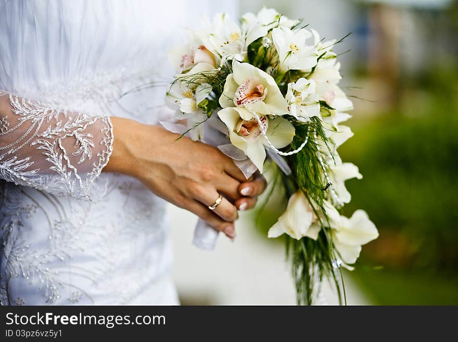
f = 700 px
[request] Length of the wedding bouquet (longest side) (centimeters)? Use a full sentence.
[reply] Judging from the image, the wedding bouquet is about 33.2cm long.
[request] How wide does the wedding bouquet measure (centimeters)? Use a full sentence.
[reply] For the wedding bouquet, the width is 21.5cm.
